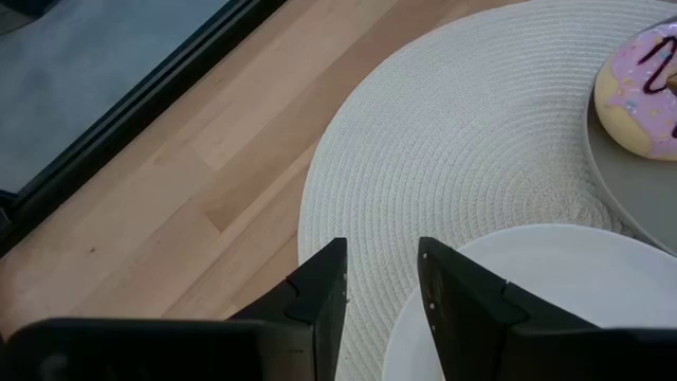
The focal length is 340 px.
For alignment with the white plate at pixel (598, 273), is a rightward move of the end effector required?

yes

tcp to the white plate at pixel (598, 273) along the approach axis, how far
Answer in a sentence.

Along where the gripper points, the separation between its tips and the white plate at pixel (598, 273) is 0.075m.

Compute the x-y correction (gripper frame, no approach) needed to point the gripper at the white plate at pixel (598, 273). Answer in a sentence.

The in-plane displacement from the gripper axis to the white plate at pixel (598, 273) amounts to 0.140m to the right and 0.056m down.

